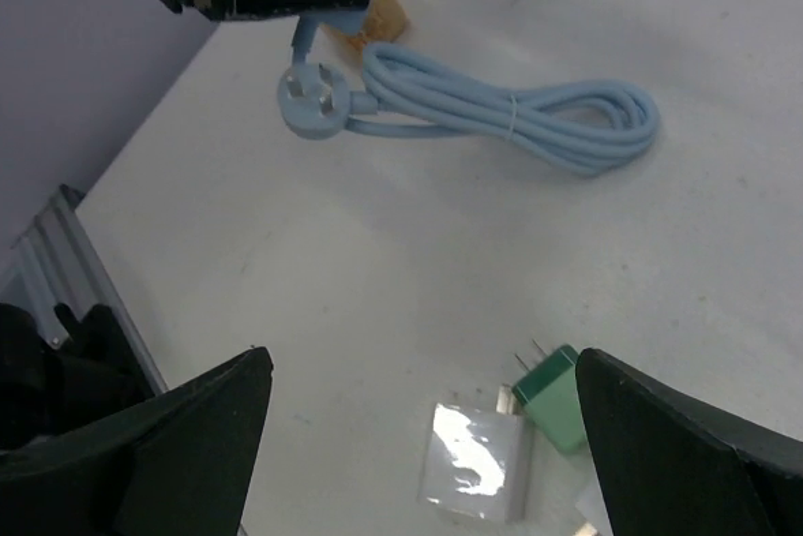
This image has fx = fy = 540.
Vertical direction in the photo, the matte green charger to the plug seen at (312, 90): up.
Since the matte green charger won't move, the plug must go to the right in the image to meet it.
